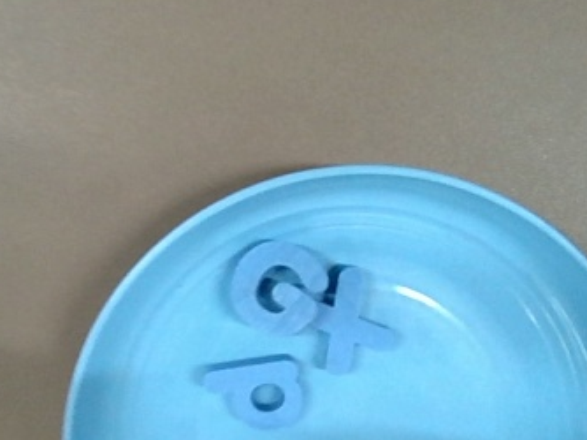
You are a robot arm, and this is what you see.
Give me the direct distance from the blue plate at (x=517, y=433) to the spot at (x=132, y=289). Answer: 14.9 cm
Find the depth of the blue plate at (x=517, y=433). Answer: 25.3 cm
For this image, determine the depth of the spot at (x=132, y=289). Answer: 21.4 cm
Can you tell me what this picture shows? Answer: Three blue letter-shaped pieces sit in a light blue plate or shallow dish on a plain brown surface.
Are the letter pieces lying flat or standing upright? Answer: The letter pieces are lying flat.
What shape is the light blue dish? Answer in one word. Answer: Round
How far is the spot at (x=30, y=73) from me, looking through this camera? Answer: 24.2 cm
